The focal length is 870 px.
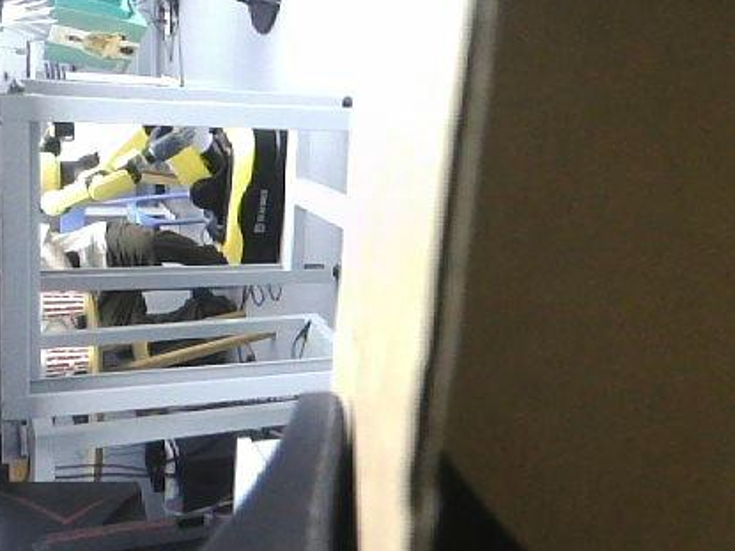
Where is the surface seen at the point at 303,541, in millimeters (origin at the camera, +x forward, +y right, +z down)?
(81, -6, 24)

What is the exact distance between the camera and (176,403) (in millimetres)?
2029

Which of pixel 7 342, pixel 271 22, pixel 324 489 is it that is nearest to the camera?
pixel 324 489

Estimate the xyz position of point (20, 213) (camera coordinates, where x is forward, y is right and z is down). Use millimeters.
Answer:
(1576, -628, -113)

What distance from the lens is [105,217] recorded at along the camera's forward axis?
144.02 inches

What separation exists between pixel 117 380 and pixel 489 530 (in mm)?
1956

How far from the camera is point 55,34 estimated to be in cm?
326.6

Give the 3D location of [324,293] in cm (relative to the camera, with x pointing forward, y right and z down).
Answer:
(362.2, -17.6, 7.3)

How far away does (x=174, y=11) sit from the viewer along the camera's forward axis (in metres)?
4.819

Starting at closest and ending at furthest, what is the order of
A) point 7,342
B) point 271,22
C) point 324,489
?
point 324,489 < point 7,342 < point 271,22

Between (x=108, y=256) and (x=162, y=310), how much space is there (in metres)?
0.336

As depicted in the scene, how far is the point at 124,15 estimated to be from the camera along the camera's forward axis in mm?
3244

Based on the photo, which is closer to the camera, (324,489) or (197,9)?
(324,489)

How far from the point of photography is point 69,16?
10.556 ft

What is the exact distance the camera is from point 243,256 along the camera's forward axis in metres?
3.558

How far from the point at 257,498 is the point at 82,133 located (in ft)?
11.697

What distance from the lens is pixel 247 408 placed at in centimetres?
232.0

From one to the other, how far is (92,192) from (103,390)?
5.205 ft

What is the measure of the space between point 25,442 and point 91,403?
14.9 centimetres

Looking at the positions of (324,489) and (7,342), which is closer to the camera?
(324,489)

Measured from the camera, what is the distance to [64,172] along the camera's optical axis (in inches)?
133.06

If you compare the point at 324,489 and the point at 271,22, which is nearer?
the point at 324,489

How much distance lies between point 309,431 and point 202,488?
2.624 metres
